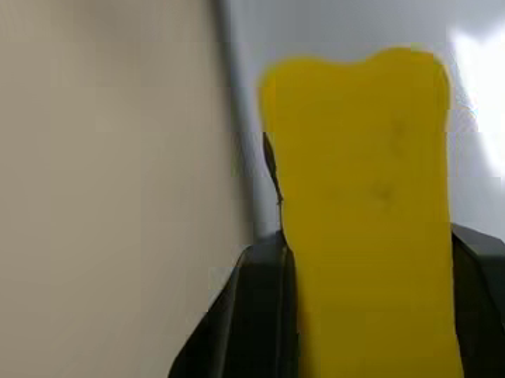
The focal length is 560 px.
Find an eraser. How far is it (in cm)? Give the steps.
Pixel: (366, 243)
Edges: (294, 262), (452, 253)
Apparent span = sqrt((452 - 294)^2 + (262 - 253)^2) = 158 px
True span: about 2.4 cm
Distance from the camera = focal length * true span / apparent span = 560 * 2.4 / 158 = 8.5 cm
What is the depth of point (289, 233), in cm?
8.5
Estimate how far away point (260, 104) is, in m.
0.09
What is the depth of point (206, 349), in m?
0.07
